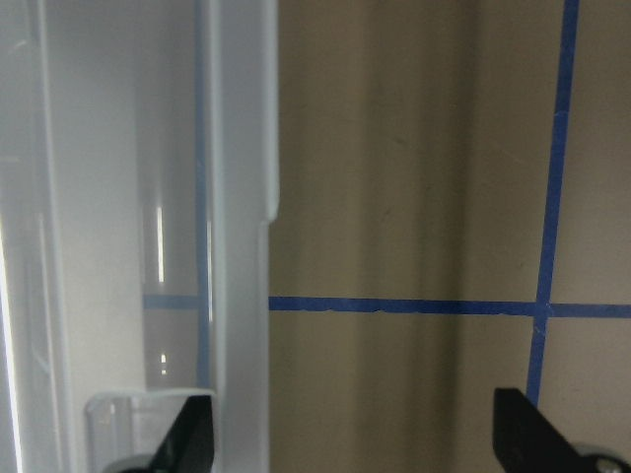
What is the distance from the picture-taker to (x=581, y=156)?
1.019 feet

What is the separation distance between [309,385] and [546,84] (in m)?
0.263

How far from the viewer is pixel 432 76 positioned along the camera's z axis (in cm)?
30.0

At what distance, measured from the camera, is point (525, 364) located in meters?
0.332

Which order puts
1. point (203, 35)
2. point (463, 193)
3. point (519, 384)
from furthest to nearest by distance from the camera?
point (519, 384), point (463, 193), point (203, 35)

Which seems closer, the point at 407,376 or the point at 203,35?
the point at 203,35

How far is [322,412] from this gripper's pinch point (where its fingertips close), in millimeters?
187

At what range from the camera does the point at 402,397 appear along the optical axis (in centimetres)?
33.3

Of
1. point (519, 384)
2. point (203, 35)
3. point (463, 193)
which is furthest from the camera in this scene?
point (519, 384)

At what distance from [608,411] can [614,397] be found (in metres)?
0.011

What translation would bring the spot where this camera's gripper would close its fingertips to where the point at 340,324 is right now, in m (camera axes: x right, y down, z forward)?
(0.005, 0.005, 0.164)

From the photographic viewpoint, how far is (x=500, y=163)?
0.310 metres

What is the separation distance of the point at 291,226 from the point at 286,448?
0.165m

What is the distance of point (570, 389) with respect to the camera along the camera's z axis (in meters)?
0.336

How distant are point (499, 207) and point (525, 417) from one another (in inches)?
8.40

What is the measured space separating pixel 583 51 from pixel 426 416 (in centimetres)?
27.3

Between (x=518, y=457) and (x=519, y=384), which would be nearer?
(x=518, y=457)

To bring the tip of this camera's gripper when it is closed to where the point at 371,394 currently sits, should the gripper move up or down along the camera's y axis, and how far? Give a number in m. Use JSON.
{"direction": "down", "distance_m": 0.057}

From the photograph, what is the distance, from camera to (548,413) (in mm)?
338

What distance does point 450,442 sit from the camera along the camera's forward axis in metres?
0.340

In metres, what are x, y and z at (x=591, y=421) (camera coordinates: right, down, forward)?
(0.204, 0.138, 0.340)

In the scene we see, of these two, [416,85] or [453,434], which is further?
[453,434]

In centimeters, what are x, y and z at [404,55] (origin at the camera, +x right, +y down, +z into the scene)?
(5.7, -11.8, 29.8)

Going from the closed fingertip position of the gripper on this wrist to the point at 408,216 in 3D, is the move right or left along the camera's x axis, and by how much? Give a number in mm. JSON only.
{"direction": "right", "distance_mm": 51}

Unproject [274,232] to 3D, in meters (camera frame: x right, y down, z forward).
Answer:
(-0.029, -0.003, 0.312)

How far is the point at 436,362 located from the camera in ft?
1.082

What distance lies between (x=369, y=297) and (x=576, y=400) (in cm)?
17.4
